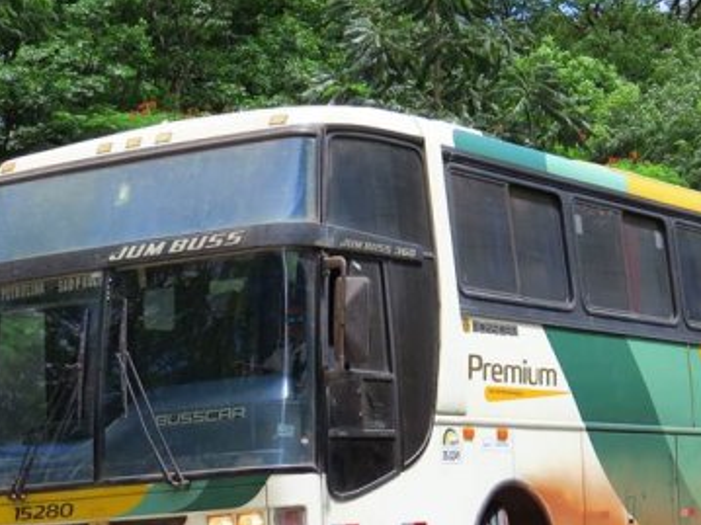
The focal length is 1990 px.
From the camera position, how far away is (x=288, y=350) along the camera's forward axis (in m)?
11.9

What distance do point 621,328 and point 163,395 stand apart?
4.48 m

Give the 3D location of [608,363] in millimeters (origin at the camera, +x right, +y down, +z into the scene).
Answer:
(1935, 763, 14884)

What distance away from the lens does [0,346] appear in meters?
12.9

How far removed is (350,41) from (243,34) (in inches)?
425

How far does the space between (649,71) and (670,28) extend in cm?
261

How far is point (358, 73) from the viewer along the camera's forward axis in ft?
96.8

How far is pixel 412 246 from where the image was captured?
12.8 m

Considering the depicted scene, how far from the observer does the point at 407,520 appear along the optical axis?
12331 millimetres

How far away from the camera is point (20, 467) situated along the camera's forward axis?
1248 centimetres

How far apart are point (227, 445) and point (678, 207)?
614 cm

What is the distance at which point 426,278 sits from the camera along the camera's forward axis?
12.9 meters

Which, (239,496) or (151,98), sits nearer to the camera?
(239,496)

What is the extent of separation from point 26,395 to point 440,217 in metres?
2.90

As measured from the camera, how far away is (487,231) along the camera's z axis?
542 inches

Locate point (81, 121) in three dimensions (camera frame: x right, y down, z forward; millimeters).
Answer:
(-4167, -2177, 31116)

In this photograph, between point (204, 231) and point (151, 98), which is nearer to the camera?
point (204, 231)

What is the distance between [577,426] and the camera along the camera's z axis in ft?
46.9

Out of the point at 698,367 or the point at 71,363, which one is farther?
the point at 698,367

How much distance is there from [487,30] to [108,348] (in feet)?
62.8

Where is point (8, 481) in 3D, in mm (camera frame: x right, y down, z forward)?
(-2123, 1361, 12507)

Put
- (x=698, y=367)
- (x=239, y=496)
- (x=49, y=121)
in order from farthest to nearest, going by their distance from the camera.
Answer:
(x=49, y=121), (x=698, y=367), (x=239, y=496)

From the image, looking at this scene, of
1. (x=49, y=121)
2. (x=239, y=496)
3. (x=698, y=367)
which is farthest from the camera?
(x=49, y=121)
